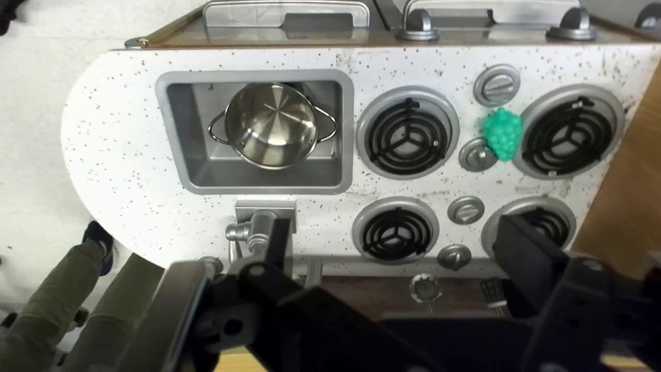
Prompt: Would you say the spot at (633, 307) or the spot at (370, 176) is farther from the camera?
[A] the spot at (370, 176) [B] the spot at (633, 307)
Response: A

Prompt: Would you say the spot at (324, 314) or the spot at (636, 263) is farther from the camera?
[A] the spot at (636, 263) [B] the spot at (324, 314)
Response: A

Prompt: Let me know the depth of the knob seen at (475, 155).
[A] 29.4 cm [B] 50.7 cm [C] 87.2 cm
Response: B

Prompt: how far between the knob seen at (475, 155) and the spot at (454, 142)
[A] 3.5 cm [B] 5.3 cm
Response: A

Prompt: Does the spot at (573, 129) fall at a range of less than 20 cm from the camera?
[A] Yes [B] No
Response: B

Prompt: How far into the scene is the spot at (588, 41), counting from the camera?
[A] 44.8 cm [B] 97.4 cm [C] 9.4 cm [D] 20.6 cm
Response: A

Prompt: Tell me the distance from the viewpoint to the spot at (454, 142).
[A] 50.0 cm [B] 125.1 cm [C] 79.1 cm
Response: A

